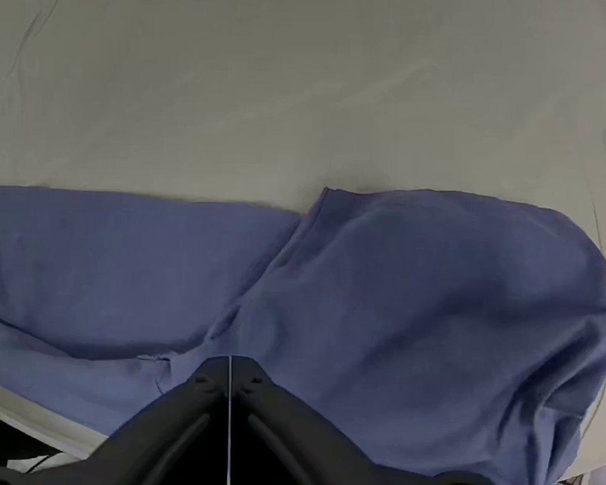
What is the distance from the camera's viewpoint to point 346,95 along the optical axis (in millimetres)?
236

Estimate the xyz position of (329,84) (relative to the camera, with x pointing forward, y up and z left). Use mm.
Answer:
(240, 119, -24)

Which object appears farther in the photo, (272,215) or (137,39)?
(137,39)

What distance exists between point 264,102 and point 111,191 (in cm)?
13.2

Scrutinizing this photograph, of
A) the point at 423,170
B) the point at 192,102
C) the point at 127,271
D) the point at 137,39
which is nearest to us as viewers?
the point at 127,271

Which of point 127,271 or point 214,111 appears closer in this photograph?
point 127,271

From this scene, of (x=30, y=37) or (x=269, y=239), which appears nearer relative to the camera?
(x=269, y=239)

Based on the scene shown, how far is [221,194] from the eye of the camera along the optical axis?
213mm

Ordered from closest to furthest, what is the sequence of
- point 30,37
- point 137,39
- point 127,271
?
point 127,271 < point 137,39 < point 30,37

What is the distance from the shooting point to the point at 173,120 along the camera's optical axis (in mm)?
235

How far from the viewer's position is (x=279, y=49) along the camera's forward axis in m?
0.255

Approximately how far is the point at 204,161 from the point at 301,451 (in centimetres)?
20.1

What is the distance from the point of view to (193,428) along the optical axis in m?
0.067

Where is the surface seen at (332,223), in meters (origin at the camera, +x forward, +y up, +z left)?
(0.190, 0.011, -0.017)

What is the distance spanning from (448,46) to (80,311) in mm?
355

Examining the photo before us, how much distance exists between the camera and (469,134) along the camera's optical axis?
0.222m

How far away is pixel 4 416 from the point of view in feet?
0.629

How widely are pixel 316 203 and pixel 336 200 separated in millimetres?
12

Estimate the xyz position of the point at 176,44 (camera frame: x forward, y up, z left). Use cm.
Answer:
(26.5, 18.6, 11.3)

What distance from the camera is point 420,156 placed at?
21.8 cm

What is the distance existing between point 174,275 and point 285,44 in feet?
0.691

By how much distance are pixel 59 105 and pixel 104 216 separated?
0.514 ft

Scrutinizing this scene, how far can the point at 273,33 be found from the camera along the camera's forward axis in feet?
0.864
